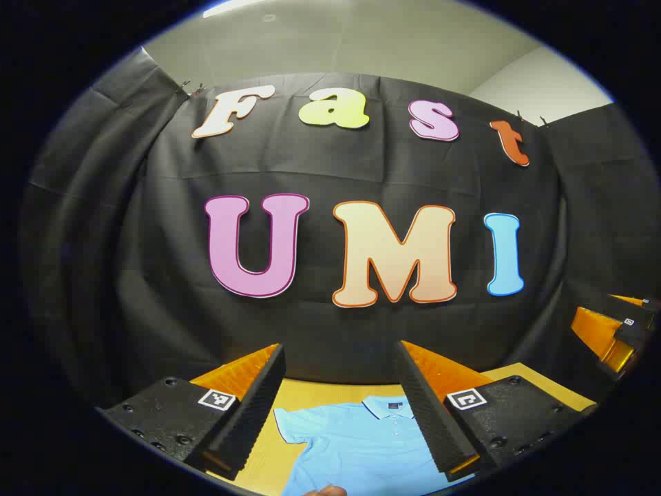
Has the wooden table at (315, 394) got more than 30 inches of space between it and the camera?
No
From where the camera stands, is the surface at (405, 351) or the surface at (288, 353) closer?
The surface at (405, 351)
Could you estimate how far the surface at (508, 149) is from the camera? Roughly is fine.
~21 inches
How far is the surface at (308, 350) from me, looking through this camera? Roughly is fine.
~21 inches
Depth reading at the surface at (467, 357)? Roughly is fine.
~20 inches
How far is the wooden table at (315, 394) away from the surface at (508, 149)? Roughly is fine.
~45 inches
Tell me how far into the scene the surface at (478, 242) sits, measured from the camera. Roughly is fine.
~21 inches
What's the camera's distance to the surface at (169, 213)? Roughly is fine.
~22 inches
